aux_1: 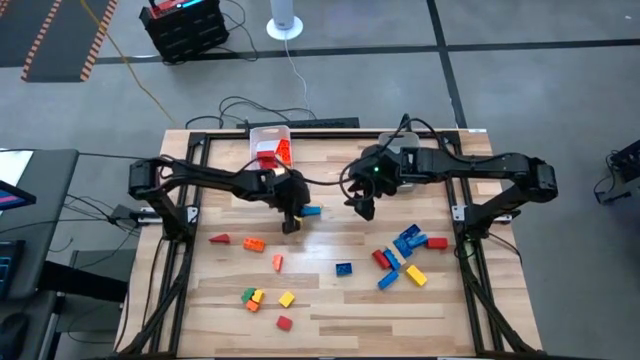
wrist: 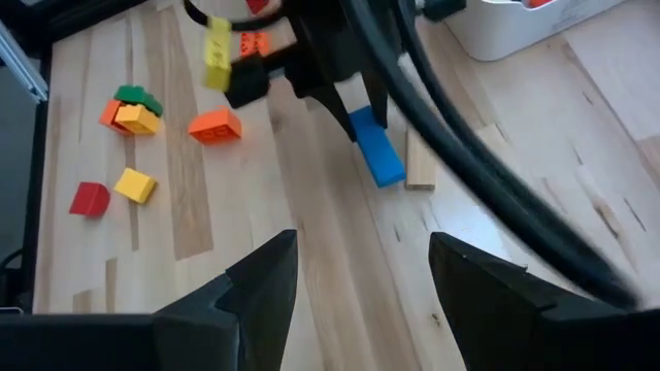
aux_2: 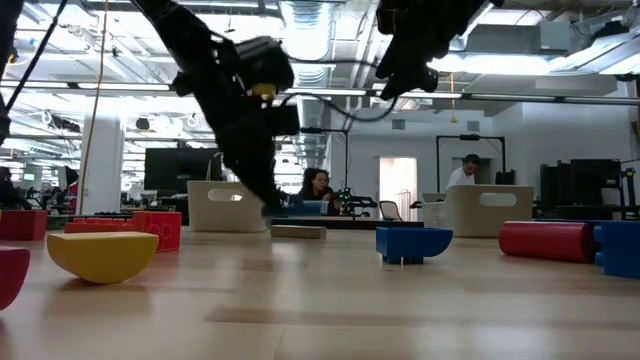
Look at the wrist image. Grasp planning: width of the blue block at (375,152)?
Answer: approximately 2.6 centimetres
